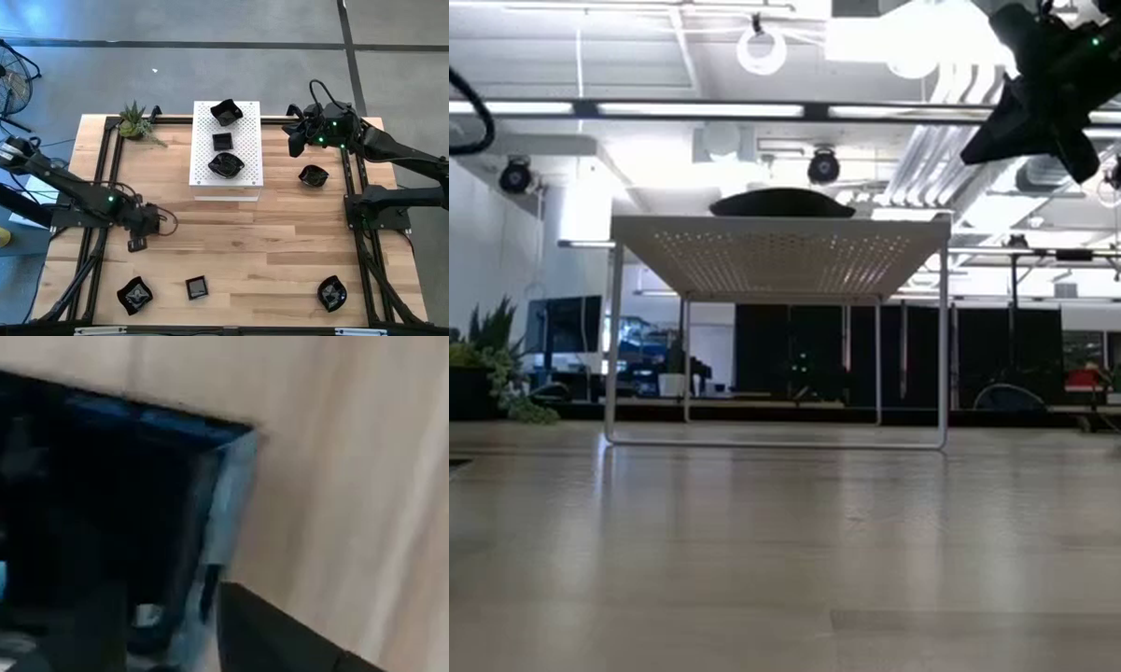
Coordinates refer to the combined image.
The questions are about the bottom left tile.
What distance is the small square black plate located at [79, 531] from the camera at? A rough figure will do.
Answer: The camera is 12 centimetres from the small square black plate located at [79, 531].
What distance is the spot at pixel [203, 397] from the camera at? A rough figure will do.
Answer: The camera is 13 centimetres from the spot at pixel [203, 397].
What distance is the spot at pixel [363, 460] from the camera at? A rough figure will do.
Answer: The camera is 14 centimetres from the spot at pixel [363, 460].
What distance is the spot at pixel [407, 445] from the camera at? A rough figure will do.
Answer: The camera is 14 centimetres from the spot at pixel [407, 445].
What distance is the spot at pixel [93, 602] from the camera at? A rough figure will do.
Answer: The camera is 9 centimetres from the spot at pixel [93, 602].
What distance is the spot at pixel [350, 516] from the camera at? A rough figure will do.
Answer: The camera is 14 centimetres from the spot at pixel [350, 516].
